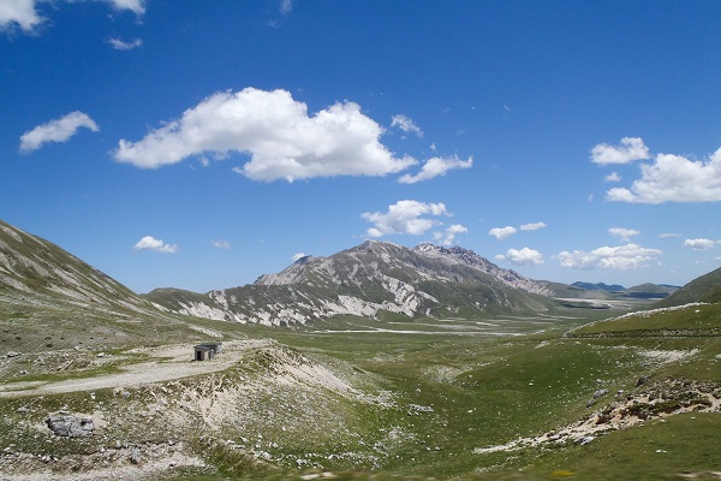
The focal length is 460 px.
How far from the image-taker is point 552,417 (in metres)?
48.8

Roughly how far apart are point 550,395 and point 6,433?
61.6m

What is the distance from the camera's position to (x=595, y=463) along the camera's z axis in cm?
2656

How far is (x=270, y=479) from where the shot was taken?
16906mm

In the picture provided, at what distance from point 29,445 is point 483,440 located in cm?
3734

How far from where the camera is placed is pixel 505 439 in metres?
42.7

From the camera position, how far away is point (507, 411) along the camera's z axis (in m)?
57.3

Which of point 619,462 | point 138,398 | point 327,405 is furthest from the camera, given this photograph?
point 327,405

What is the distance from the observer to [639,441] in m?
28.6

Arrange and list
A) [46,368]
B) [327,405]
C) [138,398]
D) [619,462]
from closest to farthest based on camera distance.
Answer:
1. [619,462]
2. [138,398]
3. [327,405]
4. [46,368]

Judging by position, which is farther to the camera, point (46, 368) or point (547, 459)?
point (46, 368)

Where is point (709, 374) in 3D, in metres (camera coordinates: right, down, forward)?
(34.26, 13.15, 44.88)

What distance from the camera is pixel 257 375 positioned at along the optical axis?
49844 mm

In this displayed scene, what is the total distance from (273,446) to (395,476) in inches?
890

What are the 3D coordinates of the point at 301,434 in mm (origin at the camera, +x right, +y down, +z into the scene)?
(-5162, 16843, 39688)

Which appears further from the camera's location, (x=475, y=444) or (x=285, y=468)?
(x=475, y=444)

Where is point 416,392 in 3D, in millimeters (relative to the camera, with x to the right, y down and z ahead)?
(8179, 22251, 66938)

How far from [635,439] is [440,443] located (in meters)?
18.8

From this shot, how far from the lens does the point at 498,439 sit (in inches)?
1703

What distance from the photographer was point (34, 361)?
6097 cm

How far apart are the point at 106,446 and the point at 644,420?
1584 inches

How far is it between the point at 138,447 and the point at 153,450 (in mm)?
1040

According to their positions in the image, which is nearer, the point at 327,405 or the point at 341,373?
the point at 327,405
